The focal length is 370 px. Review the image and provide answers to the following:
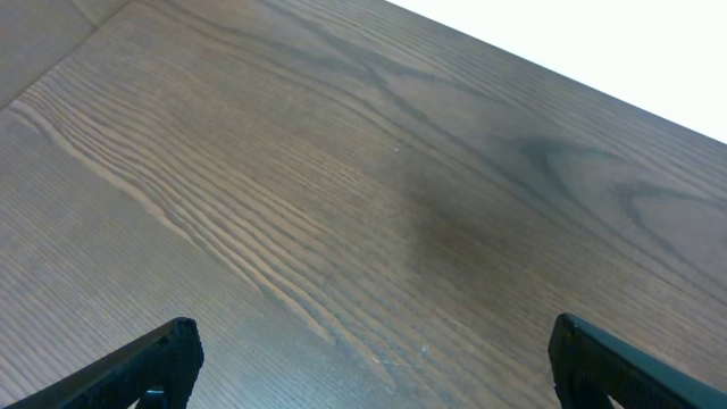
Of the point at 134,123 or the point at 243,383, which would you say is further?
the point at 134,123

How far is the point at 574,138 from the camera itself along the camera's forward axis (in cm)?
36.0

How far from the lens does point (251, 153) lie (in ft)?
1.23

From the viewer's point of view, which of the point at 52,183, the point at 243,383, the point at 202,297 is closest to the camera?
the point at 243,383

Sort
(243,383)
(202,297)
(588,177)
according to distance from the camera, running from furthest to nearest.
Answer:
1. (588,177)
2. (202,297)
3. (243,383)

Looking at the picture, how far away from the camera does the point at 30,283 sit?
0.34m

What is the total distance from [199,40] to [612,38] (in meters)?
0.43

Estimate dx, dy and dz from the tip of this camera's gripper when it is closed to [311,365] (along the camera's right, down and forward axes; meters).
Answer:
(-0.043, 0.095, 0.202)

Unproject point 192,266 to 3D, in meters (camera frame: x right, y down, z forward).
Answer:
(-0.157, 0.055, 0.333)

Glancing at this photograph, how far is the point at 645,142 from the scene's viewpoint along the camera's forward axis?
0.35 meters

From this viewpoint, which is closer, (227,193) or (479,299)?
(479,299)

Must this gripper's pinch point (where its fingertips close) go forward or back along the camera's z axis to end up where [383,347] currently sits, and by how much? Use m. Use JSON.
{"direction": "forward", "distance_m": 0.204}

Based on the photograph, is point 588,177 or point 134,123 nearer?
point 588,177

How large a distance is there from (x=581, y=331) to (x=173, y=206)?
1.196 feet

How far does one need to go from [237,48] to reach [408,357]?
0.38m

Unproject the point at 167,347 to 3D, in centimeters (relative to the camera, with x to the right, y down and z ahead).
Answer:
(-4.6, 3.3, 8.4)

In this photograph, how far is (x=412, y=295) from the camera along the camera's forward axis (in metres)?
0.31

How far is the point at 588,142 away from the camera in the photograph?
14.08 inches

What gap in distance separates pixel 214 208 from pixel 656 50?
0.41m

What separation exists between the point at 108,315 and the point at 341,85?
0.31 m

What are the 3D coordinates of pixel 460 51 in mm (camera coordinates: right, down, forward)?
(105, -171, 408)

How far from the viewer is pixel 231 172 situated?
1.207 feet

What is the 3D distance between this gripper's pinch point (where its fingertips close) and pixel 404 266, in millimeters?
231

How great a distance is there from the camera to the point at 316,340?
0.30m

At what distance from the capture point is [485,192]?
344 mm

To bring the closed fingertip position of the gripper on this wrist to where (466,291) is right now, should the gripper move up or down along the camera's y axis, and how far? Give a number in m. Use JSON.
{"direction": "down", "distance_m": 0.039}

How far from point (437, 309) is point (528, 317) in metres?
0.07
